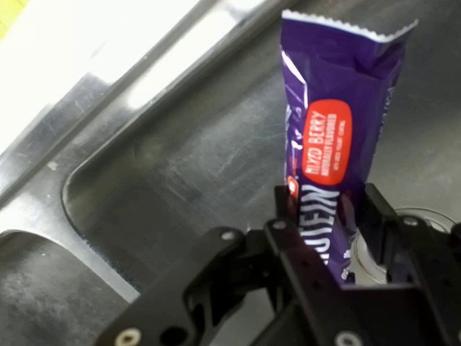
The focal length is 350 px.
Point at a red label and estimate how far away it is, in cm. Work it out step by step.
Pixel: (327, 137)
Edges: (303, 139), (350, 144)
Apparent size = √((350 − 303)² + (144 − 139)²) = 47 px
True size ≈ 1.8 cm
Depth = focal length × true size / apparent size = 350 × 1.8 / 47 = 13.4 cm
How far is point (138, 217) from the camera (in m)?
0.32
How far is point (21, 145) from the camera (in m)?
0.23
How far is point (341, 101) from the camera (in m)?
0.13
